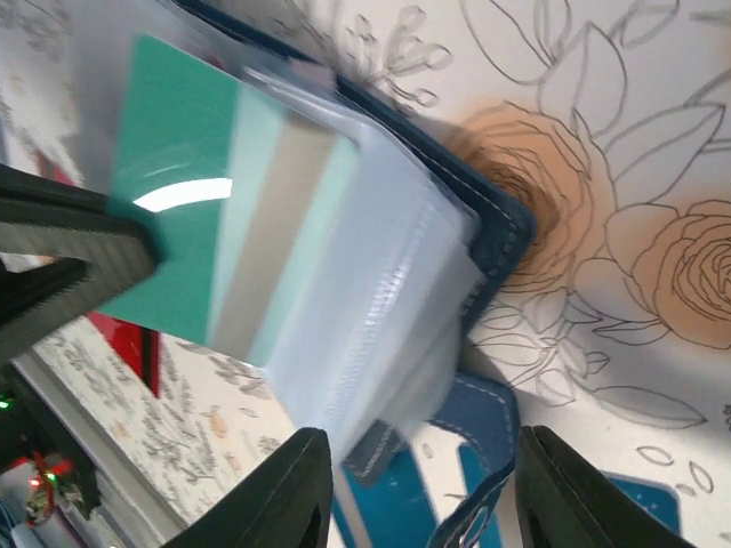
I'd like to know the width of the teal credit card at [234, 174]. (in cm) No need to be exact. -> approximately 5 cm
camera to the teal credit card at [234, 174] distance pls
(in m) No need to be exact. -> approximately 0.12 m
